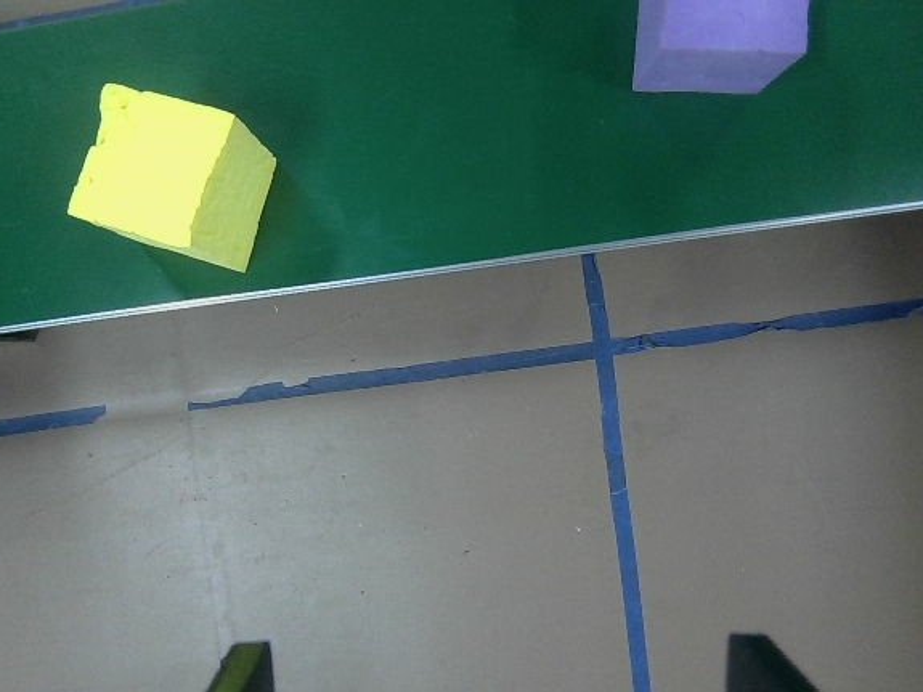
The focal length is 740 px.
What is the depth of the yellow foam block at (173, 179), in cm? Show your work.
Physical span ≈ 6.0 cm
Edges: (155, 244), (196, 104)
Span in pixels = √((196 - 155)² + (244 - 104)²) = 146 px
Depth = focal length × physical span / span in pixels = 740 × 6.0 / 146 = 30.4 cm
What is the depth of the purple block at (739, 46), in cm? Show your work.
Physical span ≈ 7.1 cm
Edges: (638, 46), (806, 46)
Span in pixels = 806 - 638 = 168 px
Depth = focal length × physical span / span in pixels = 740 × 7.1 / 168 = 31.3 cm
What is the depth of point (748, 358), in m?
0.432
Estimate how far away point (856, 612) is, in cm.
43.3
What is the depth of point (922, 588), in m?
0.430
